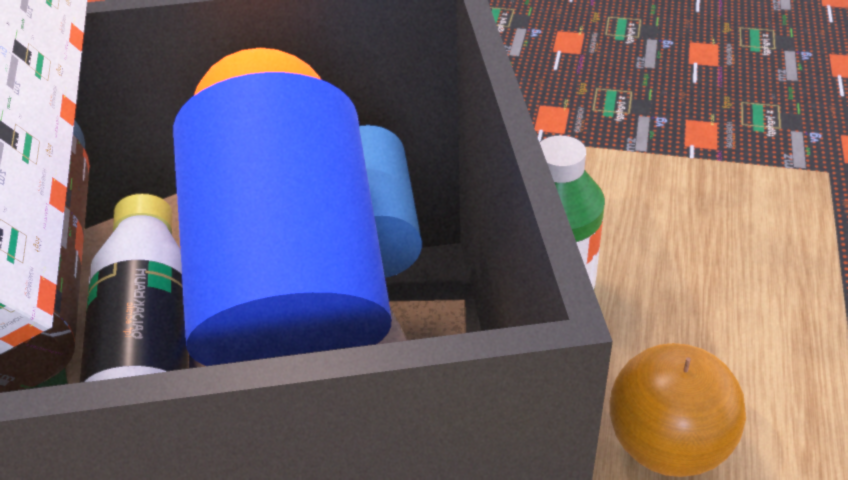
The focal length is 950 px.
**Question:** Which sits closer to the camera, the spot at column 417, row 280 or the bottle at column 135, row 296, in this frame?
**Answer:** the bottle at column 135, row 296

**Question:** Depth-wise, which is further back, the spot at column 441, row 178 or the mug at column 276, row 222?
**Answer:** the spot at column 441, row 178

**Question:** Distance of the spot at column 435, row 265 from the lens? Roughly is fine. Write numbers in words.
**Answer:** sixty-nine centimetres

**Question:** distance from camera to the spot at column 385, row 410? Roughly is fine. Write numbers in words.
**Answer:** thirty-six centimetres

**Question:** Can you tell how far the spot at column 289, row 448 is from the camera? Roughly is fine. Write numbers in words.
**Answer:** thirty-seven centimetres

**Question:** For the log: distance between the mug at column 276, row 222 and the bottle at column 135, row 296? Roughly is fine. Write numbers in words.
**Answer:** ten centimetres

**Question:** Need the farther of the spot at column 673, row 436 and the spot at column 259, row 367 from the camera.
**Answer:** the spot at column 673, row 436

